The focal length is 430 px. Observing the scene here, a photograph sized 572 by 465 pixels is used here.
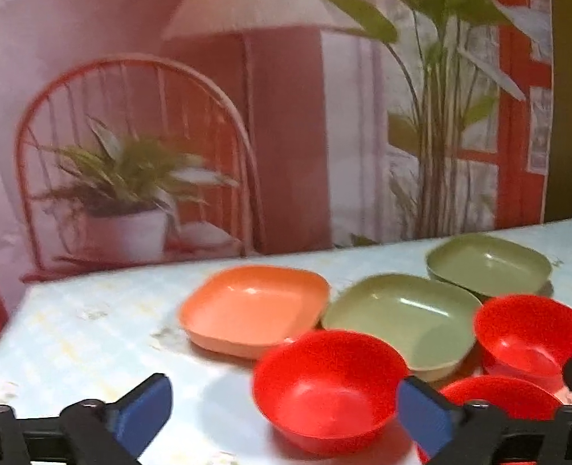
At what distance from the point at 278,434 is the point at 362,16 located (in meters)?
0.545

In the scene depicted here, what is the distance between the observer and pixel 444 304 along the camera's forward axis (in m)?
0.432

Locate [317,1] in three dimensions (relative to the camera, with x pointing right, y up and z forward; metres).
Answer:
(0.045, 0.331, 0.545)

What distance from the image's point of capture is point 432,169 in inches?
25.57

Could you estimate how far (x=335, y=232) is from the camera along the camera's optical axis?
0.699m

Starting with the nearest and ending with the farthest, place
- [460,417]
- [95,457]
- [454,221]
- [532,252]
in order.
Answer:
1. [95,457]
2. [460,417]
3. [532,252]
4. [454,221]

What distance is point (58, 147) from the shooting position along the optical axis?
24.16 inches

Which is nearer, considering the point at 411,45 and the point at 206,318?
the point at 206,318

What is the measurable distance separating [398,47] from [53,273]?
702 millimetres

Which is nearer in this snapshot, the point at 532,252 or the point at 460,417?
the point at 460,417

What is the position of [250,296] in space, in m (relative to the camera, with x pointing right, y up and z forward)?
(-0.041, -0.075, 0.494)

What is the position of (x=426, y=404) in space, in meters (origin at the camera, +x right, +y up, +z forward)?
(0.041, -0.048, 0.110)

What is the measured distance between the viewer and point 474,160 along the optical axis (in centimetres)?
63.9

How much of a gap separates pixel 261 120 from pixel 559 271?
476 mm

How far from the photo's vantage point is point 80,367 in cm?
40.4

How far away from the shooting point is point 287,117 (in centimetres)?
61.7

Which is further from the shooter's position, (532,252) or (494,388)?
(532,252)

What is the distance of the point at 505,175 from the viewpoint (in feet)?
2.125

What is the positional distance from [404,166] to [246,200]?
25.4 cm

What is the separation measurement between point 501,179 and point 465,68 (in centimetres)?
19.5

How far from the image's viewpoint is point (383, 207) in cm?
67.9

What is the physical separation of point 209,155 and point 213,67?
135 millimetres

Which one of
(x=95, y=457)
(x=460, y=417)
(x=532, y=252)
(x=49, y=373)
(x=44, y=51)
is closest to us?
(x=95, y=457)
